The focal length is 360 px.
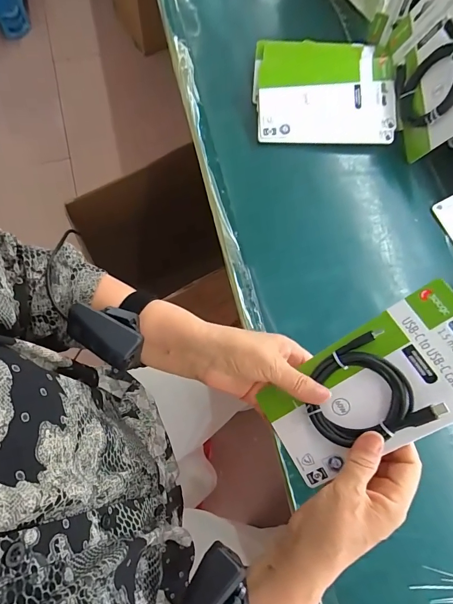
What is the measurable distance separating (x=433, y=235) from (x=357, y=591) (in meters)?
0.436

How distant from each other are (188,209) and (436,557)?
0.816m

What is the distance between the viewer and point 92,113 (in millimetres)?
1914

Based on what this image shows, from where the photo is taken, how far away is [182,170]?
857 mm

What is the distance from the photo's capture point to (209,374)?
0.322 meters

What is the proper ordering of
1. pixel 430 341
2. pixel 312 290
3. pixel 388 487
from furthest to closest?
pixel 312 290 > pixel 430 341 > pixel 388 487

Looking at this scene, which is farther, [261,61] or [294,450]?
[261,61]

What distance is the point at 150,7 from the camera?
157.9 cm

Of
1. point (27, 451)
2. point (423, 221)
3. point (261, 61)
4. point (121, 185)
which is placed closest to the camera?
point (27, 451)

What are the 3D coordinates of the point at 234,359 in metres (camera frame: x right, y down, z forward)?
(0.006, 0.052, 0.306)

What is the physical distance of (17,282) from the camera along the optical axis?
309 millimetres

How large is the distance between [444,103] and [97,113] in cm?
178.1

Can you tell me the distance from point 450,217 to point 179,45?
468mm

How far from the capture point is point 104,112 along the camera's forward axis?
1907 mm

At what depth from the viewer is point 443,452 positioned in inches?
15.44

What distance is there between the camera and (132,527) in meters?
0.258

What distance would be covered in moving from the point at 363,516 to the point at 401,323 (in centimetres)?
15.6

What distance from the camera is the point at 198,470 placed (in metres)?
0.617

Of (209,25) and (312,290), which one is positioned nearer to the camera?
(312,290)

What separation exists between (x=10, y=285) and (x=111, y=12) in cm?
175.0

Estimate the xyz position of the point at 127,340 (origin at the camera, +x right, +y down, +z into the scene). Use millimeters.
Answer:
(-82, 35, 287)

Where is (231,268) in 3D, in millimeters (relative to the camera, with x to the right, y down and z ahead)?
(4, -35, 467)

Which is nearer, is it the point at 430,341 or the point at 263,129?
the point at 430,341
